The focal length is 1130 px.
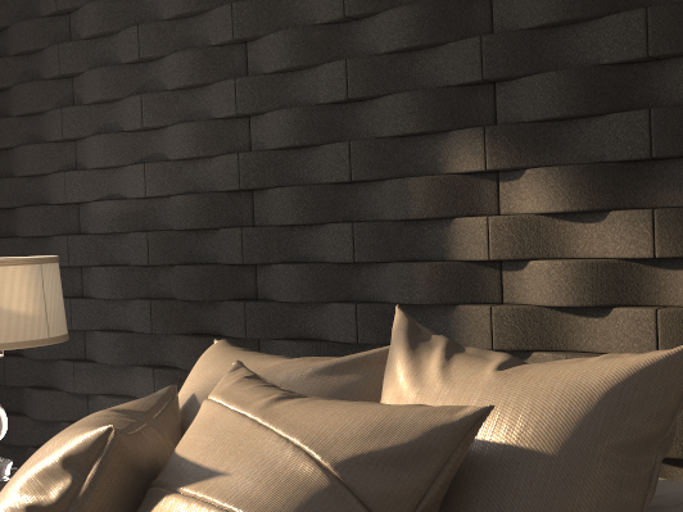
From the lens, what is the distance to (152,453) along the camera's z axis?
1916 mm

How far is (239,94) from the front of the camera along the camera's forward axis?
301 cm

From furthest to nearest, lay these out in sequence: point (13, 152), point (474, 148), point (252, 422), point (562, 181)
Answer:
point (13, 152), point (474, 148), point (562, 181), point (252, 422)

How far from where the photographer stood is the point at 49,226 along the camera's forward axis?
3653 mm

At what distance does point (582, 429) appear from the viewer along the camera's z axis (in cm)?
168

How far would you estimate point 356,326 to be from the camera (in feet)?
9.07

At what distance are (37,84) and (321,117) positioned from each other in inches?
49.0

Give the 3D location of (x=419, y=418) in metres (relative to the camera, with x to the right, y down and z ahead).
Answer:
(0.11, 0.24, 1.65)

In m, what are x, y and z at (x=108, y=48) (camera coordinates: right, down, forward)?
(-0.70, -0.63, 3.44)

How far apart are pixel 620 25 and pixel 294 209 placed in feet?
3.25

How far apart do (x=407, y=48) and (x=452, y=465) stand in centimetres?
126

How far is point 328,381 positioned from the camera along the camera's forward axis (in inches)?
84.0

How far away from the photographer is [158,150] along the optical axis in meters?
3.31

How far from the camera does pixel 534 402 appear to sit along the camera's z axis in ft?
5.68

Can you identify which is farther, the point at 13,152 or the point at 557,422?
the point at 13,152

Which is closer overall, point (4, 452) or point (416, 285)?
point (416, 285)

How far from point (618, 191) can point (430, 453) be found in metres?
0.90

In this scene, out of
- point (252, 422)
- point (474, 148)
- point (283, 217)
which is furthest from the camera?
point (283, 217)

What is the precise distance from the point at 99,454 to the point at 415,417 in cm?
50

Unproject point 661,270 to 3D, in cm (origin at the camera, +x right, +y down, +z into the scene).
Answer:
(65, 3, 226)

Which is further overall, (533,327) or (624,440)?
(533,327)

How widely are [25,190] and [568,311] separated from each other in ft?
6.80

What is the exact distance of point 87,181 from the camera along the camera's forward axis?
11.5ft
